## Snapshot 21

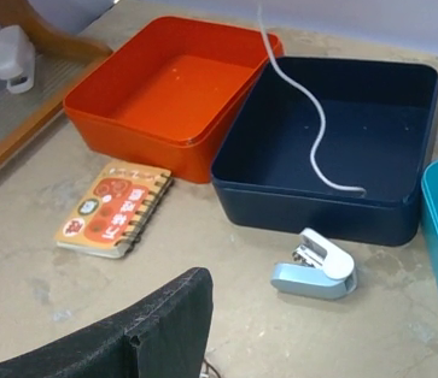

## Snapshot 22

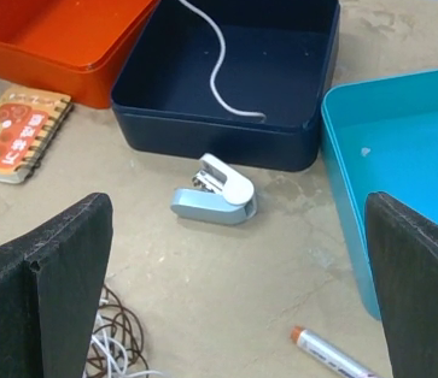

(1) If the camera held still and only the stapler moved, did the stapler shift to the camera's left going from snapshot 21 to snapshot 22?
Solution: yes
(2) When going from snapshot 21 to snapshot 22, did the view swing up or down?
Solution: down
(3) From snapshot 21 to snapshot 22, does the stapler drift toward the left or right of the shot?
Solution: left
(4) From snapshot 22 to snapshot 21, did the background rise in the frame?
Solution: no
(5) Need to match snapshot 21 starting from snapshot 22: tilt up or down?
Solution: up
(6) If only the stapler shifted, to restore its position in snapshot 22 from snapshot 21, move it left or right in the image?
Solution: left
